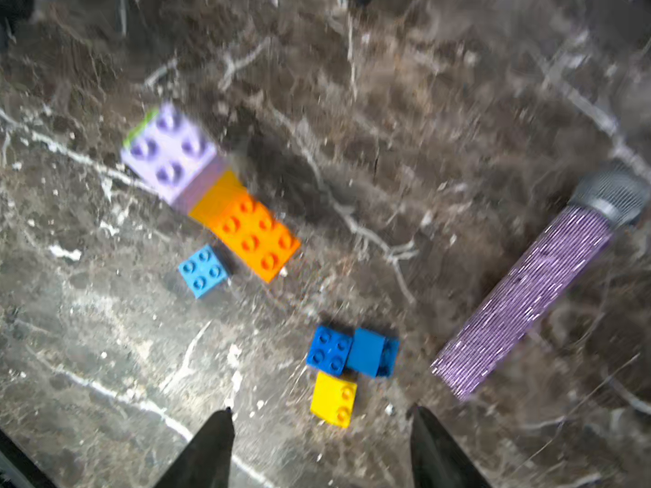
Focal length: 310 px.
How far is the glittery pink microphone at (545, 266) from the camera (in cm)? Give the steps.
Actual size ~ 22.8 cm
Opposite edges: (440, 378), (634, 173)
Size in pixels = sqrt((634 - 440)**2 + (378 - 173)**2) = 282 px
Distance from the camera = focal length * actual size / size in pixels = 310 * 22.8 / 282 = 25.1 cm
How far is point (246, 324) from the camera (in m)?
0.28
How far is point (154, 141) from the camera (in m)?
0.14
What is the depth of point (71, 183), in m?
0.29
